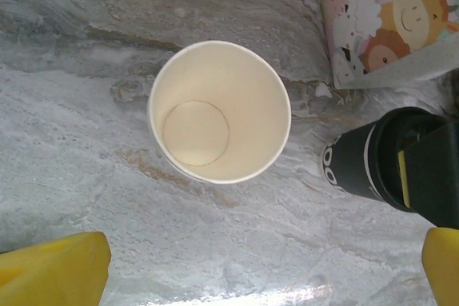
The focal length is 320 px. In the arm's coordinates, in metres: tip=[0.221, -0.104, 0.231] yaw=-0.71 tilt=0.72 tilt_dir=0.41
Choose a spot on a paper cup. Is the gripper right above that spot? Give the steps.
Paper cup: at (219, 111)
Spot straight below the gripper: (181, 208)
Offset right in the image ≈ 0.029 m
Offset up in the image ≈ 0.089 m
Image right, in the arm's axes = (cos(yaw), sin(yaw)) = (cos(-0.71), sin(-0.71)) = (0.758, -0.652)
Image up, in the arm's axes = (-sin(yaw), cos(yaw)) = (0.652, 0.758)
Move = offset right × image right + offset up × image up = 0.029 × (0.758, -0.652) + 0.089 × (0.652, 0.758) = (0.080, 0.049) m
Target = tip + move = (0.221, -0.104) + (0.080, 0.049) = (0.301, -0.055) m
Length of the move = √(0.080² + 0.049²) = 0.094 m
Lined up (within 0.02 m)? 0.094 ≥ 0.02, so no
